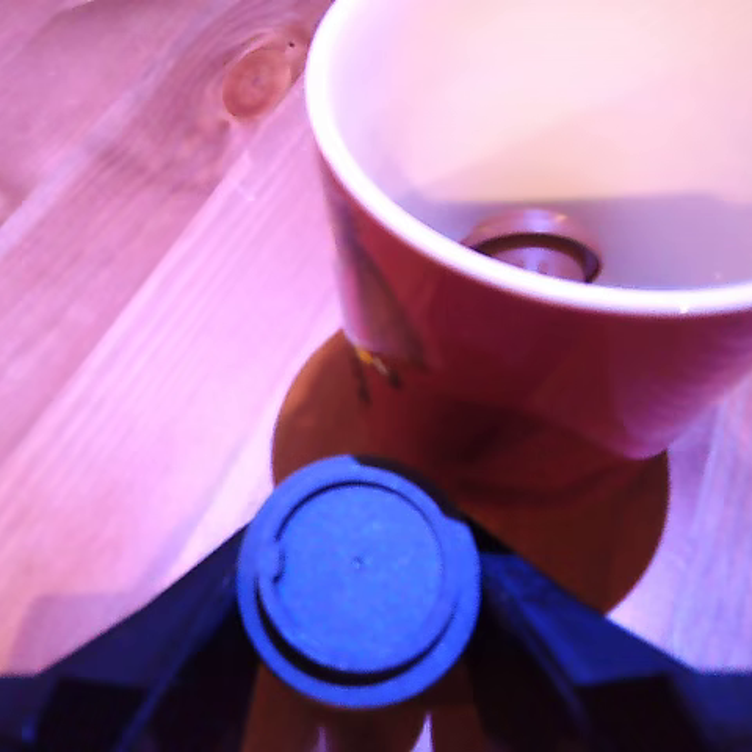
Q1. Between the cup at [558, 337] and the coffee capsule at [356, 577], what's the distance? Give it in cm.
A1. 4.0 cm.

Q2. I'd like to know the width of the coffee capsule. Give it in cm.
A2. 3.2 cm.

